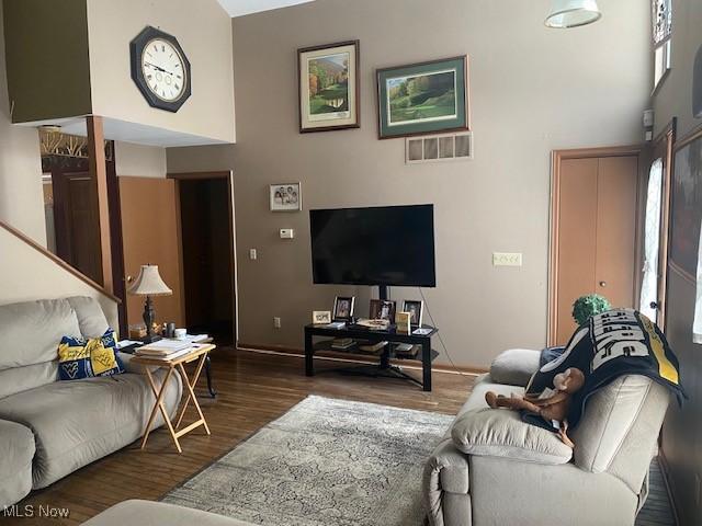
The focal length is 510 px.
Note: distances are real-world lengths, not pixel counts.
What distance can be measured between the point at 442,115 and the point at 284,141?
178 cm

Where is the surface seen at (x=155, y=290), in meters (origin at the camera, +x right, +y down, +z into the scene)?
(-1.51, 0.22, 3.96)

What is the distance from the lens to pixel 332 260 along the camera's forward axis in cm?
504

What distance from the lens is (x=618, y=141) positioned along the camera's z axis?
4328mm

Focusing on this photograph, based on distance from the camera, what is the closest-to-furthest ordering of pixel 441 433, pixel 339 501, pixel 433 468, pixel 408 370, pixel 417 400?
pixel 433 468 < pixel 339 501 < pixel 441 433 < pixel 417 400 < pixel 408 370

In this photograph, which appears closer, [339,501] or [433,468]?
[433,468]

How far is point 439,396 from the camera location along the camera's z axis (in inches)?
173

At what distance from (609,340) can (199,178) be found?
16.6ft

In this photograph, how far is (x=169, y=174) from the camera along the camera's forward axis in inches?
247

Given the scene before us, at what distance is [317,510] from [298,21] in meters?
4.76

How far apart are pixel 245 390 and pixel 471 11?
4.04m

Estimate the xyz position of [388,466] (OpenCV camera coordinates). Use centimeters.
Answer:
(23, 124, 312)

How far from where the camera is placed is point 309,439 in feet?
11.6

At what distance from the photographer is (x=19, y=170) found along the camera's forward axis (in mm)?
4734

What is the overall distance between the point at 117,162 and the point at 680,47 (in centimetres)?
522

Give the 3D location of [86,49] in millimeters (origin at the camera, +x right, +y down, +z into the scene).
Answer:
(-2128, -1714, 4109)

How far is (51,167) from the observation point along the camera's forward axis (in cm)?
530

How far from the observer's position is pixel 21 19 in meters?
4.44

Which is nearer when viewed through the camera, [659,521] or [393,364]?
[659,521]

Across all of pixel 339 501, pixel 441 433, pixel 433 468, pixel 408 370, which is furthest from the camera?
pixel 408 370

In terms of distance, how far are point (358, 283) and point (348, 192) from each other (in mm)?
1028

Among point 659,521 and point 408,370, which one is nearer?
point 659,521

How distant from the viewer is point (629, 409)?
200 centimetres
